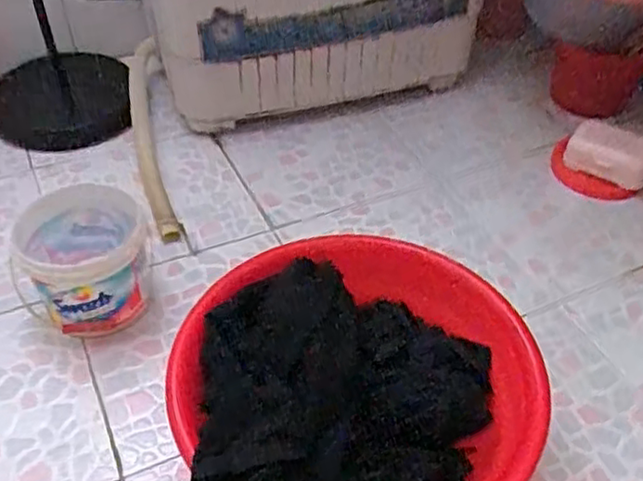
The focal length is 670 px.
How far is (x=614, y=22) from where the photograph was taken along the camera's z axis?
116.9 centimetres

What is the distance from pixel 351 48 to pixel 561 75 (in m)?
0.405

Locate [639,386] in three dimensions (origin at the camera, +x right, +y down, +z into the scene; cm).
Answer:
(39.5, 18.2, 82.2)

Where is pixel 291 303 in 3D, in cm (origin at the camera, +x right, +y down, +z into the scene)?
(-3.2, 6.8, 72.1)

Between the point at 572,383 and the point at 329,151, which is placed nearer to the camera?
the point at 572,383

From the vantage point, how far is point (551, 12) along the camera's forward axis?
117.5 cm

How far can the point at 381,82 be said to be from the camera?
1.203 m

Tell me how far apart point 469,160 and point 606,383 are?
457 millimetres

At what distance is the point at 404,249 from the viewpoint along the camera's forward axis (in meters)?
0.797

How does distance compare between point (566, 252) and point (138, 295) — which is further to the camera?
point (566, 252)

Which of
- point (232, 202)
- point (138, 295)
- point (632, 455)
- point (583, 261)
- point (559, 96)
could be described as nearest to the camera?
point (632, 455)

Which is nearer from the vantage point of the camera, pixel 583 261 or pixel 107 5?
pixel 583 261

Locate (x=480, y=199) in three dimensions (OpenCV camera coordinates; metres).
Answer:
(0.255, -0.066, 1.073)

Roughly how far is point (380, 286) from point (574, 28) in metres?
0.699

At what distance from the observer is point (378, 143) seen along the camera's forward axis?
1.140m

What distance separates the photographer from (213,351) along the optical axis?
677 millimetres

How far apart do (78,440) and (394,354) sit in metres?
0.366

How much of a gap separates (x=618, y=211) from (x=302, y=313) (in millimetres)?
591

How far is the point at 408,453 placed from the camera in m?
0.667

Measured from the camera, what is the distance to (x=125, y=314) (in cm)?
84.4

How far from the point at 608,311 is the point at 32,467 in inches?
28.98

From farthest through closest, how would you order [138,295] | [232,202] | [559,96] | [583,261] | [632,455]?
[559,96], [232,202], [583,261], [138,295], [632,455]

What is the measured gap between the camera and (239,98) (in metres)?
1.121
